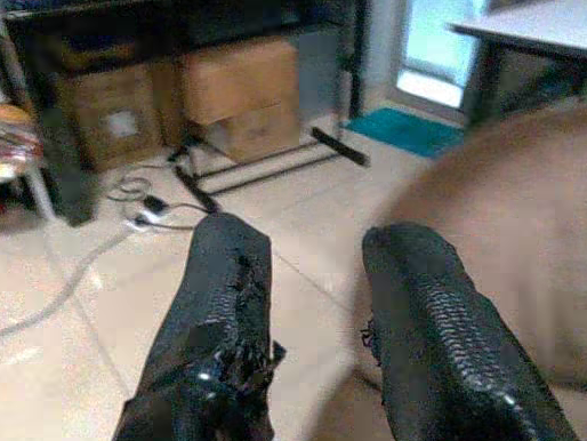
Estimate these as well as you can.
(1) Can you tell how far the spot at pixel x=32, y=145 is from the camera in mm?
Solution: 1358 mm.
(2) Give me the depth of the spot at pixel x=57, y=310. (Unit: mm)
Solution: 1215 mm.
(3) the spot at pixel x=159, y=226 vs the spot at pixel x=490, y=64, which is further away
Solution: The spot at pixel x=159, y=226.
(4) distance camera the spot at pixel x=231, y=265
(Unit: mm)
Solution: 78 mm.
(5) How far away does the spot at pixel x=468, y=225 sit from the point where this was shot in mm?
Solution: 506 mm.
(6) Would the spot at pixel x=555, y=298 be more than 800 mm from the camera in this shot? Yes or no?
Solution: No.
